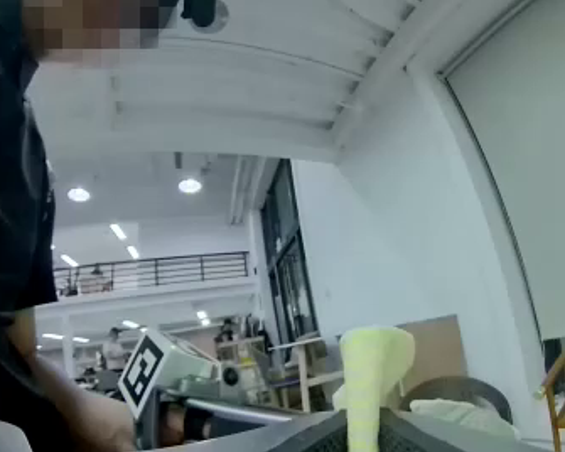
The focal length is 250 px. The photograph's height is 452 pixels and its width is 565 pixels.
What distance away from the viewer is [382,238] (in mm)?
1834

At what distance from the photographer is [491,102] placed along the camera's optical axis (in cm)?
116.7

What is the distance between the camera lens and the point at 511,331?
2.534ft

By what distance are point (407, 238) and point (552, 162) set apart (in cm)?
97.9

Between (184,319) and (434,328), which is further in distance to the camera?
(184,319)

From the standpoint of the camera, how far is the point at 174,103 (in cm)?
214.1

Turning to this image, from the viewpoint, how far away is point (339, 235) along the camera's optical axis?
98.42 inches

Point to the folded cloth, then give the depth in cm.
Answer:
[365,439], 7.1 cm

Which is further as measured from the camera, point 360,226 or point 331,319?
point 331,319

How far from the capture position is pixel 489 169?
1171mm

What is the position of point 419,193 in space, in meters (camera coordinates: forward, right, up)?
(1.479, 0.838, 0.241)

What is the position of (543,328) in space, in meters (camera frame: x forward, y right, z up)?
(0.742, 1.245, -0.440)

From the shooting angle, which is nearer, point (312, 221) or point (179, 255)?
point (312, 221)

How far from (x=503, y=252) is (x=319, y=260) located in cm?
216.4

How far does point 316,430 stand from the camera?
7.1 centimetres

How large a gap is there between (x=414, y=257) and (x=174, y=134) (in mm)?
2073

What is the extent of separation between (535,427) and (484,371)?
388mm

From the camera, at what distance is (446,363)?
1.12 m
